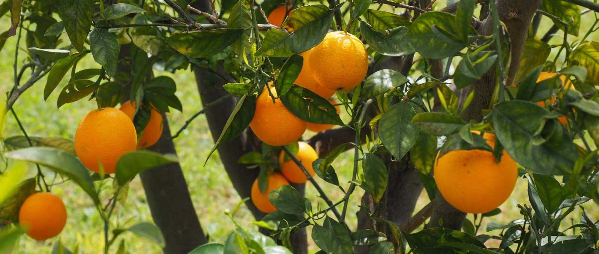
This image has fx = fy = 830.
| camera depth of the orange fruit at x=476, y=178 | 743 millimetres. |
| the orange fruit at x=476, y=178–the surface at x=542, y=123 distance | 104 millimetres. |
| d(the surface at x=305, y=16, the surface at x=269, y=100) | 96 millimetres. |
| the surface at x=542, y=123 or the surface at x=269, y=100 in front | The surface at x=542, y=123. |
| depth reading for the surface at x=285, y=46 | 818 millimetres. |
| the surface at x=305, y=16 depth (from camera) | 822 millimetres. |
